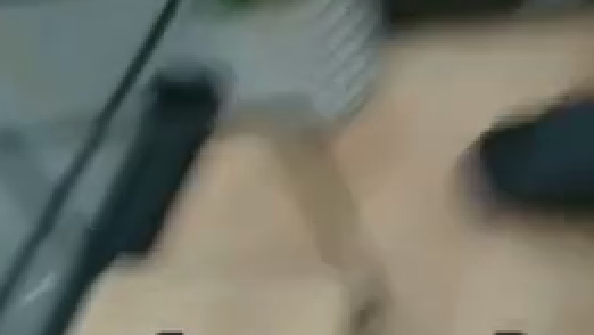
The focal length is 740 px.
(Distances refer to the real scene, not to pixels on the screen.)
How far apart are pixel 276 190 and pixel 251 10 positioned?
14.2cm

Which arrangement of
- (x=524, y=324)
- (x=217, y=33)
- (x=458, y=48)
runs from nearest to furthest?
(x=524, y=324)
(x=217, y=33)
(x=458, y=48)

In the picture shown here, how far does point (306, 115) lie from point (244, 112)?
0.07 metres

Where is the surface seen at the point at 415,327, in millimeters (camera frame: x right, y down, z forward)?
(76, 103, 468)

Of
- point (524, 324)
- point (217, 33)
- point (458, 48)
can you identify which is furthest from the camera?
point (458, 48)

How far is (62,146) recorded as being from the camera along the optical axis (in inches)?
94.45

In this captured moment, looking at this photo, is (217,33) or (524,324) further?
(217,33)

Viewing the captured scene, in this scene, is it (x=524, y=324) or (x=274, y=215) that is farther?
(x=274, y=215)

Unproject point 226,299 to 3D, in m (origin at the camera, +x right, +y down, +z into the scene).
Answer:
(-0.045, 0.084, 0.462)

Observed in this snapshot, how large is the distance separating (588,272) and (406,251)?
0.392 ft

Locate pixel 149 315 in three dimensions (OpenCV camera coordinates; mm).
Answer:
(-98, 98, 477)

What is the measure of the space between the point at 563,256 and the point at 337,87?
228 millimetres

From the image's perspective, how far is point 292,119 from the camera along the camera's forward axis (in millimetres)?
621

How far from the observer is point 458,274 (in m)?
0.49

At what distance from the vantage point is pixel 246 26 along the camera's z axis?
1.822ft

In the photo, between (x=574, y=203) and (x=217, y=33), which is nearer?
(x=574, y=203)

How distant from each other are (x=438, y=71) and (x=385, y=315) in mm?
246

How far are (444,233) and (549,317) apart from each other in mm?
98

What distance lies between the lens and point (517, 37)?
63.9cm

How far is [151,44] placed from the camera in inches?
104.96

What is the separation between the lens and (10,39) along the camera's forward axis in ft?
10.11

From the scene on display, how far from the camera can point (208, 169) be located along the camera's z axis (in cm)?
64.7

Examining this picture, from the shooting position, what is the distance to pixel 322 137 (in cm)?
62.9
